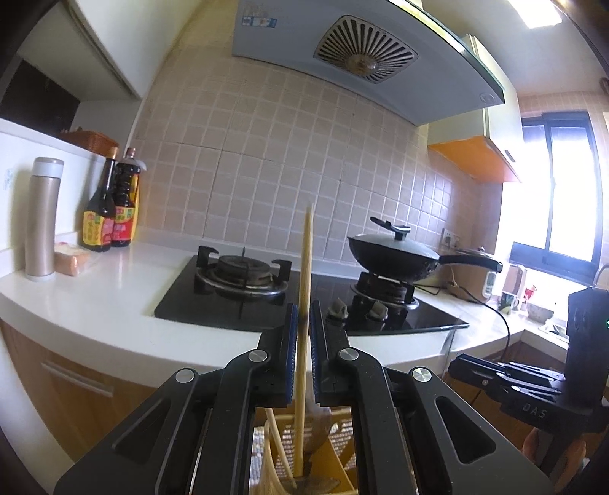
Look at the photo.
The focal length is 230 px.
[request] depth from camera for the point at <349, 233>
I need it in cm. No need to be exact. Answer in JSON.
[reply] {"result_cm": 92}
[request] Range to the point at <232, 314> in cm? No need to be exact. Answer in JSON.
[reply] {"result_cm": 35}
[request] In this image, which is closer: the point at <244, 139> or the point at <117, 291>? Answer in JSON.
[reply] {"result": "point at <117, 291>"}
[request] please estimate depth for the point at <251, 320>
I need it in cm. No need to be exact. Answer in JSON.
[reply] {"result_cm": 35}
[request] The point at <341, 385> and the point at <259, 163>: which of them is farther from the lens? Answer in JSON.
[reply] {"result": "point at <259, 163>"}
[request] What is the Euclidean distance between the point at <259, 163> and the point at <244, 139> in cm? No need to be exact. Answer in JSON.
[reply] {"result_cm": 10}
